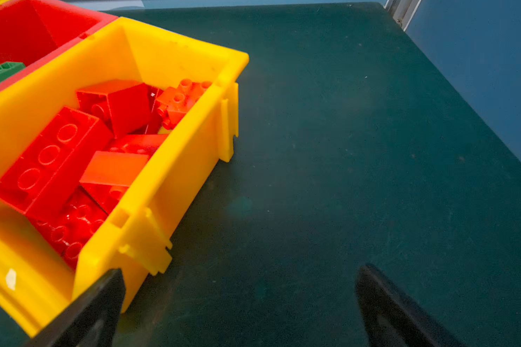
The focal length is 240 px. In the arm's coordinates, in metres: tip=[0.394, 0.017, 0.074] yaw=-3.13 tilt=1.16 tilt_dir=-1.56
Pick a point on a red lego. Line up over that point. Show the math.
Red lego: pixel (37, 184)
Spot straight below the gripper: (228, 308)
Gap right in the picture: about -0.110 m
Gap up in the picture: about 0.053 m
Picture right, in the arm's axes = (cos(yaw), sin(yaw)) = (cos(-3.13), sin(-3.13)) = (-1.000, -0.012)
Picture up, in the arm's axes = (-sin(yaw), cos(yaw)) = (0.012, -1.000)
Move = gap right * picture right + gap up * picture up = -0.110 * (-1.000, -0.012) + 0.053 * (0.012, -1.000) = (0.111, -0.052) m
Goal = tip + move = (0.394, 0.017) + (0.111, -0.052) = (0.505, -0.035) m
Length of the move = sqrt(0.111^2 + (-0.052)^2) = 0.123 m
Lined up before moving (within 0.02 m)? 0.123 >= 0.02, so no
